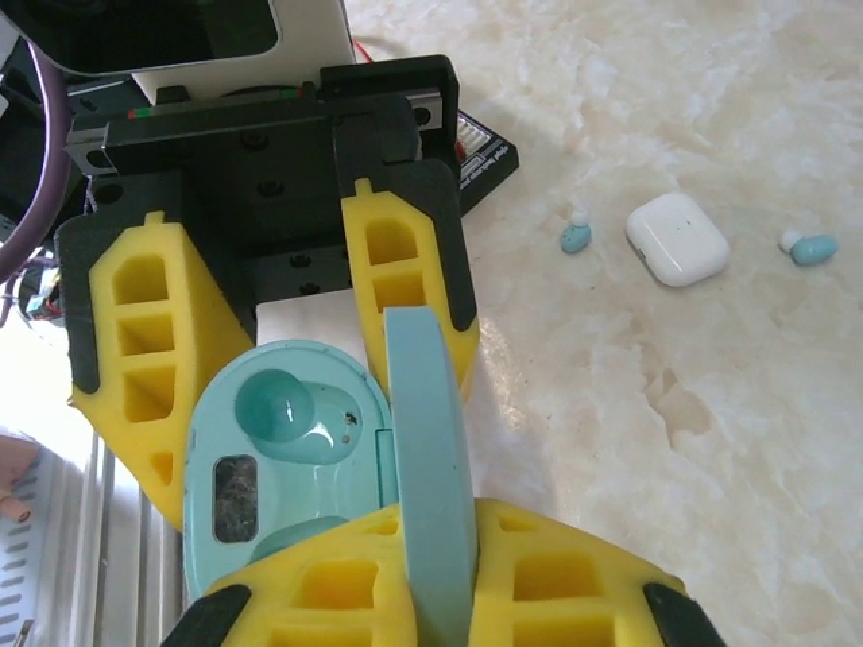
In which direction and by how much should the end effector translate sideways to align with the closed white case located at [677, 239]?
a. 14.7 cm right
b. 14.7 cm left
a
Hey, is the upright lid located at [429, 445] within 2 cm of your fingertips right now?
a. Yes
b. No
b
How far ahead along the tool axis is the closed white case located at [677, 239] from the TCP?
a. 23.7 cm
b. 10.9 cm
a
